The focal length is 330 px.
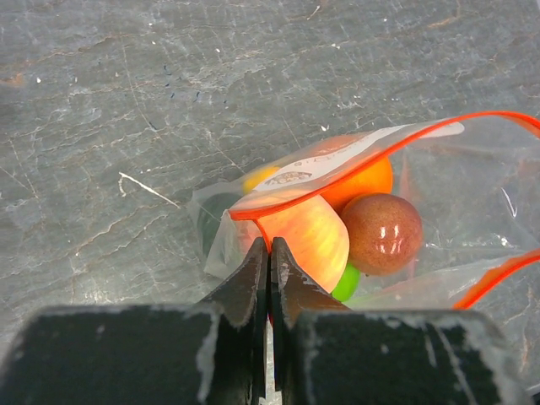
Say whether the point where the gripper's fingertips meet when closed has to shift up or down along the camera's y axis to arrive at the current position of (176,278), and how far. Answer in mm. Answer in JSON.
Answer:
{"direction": "down", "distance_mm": 56}

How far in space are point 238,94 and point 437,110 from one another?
11.71 inches

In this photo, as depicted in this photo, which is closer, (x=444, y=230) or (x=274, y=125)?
(x=274, y=125)

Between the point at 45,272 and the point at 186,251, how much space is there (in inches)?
4.86

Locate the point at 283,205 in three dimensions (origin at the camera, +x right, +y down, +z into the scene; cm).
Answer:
(0.4, 0.2, 18.6)

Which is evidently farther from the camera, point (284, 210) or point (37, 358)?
point (284, 210)

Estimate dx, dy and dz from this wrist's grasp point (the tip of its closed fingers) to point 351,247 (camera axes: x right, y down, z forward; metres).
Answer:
(0.055, 0.012, 0.080)

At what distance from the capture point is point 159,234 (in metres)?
0.328

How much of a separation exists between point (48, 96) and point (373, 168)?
1.049 ft

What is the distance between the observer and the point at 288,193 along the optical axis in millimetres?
189

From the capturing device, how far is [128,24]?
36.5 cm

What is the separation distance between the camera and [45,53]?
1.088 ft

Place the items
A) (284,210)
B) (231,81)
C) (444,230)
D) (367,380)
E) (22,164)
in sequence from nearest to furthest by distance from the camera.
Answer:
(367,380) → (284,210) → (22,164) → (231,81) → (444,230)

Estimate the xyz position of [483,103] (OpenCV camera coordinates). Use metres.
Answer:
(0.330, -0.156, 0.515)

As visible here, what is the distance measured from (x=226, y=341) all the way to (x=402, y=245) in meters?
0.207

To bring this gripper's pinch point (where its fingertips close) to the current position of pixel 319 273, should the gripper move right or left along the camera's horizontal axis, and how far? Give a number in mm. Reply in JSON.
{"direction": "right", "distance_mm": 28}

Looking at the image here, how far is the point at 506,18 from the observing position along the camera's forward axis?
0.582 meters

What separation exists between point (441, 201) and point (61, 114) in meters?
0.464

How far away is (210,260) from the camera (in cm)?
33.2

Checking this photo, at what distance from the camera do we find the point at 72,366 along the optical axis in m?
0.030

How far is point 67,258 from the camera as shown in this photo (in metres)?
0.299

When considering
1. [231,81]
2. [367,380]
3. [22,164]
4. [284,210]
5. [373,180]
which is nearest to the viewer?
[367,380]

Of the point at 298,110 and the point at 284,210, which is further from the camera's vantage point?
the point at 298,110

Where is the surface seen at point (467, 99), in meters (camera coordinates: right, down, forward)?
(0.299, -0.158, 0.505)

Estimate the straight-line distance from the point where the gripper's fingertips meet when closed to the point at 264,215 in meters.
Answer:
0.040

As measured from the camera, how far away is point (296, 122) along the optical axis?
1.323ft

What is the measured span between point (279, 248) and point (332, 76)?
36.6 cm
